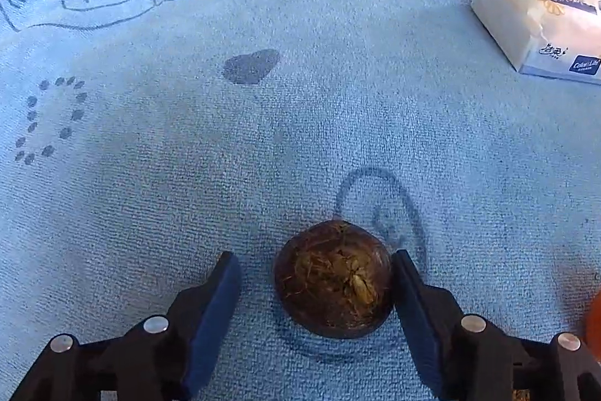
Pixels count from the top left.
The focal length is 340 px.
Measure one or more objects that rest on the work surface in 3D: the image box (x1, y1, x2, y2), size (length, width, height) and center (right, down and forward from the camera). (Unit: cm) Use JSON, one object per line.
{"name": "dark brown round fruit", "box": [274, 220, 392, 339], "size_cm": [3.9, 3.6, 2.1], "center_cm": [1.2, 2.8, 11.1]}

